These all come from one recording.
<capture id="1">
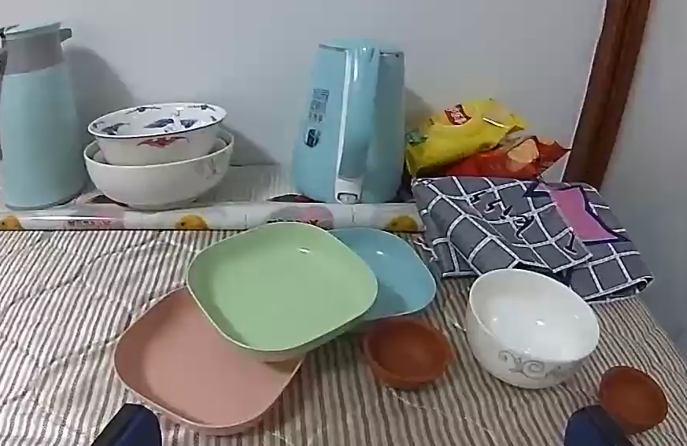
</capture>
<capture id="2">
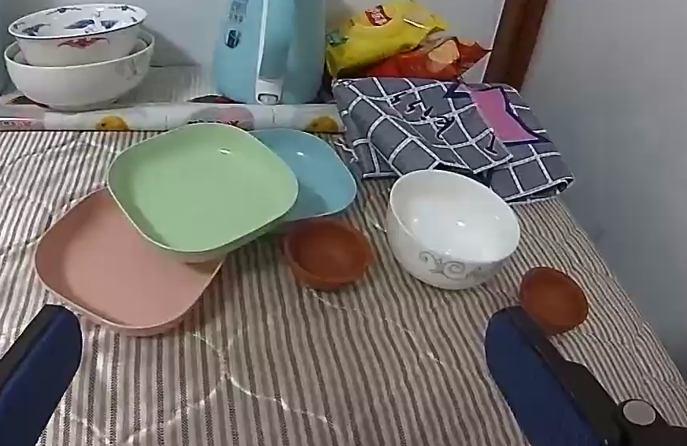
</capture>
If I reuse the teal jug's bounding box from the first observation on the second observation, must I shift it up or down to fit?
up
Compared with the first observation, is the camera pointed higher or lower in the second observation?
lower
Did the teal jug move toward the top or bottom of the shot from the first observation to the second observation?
top
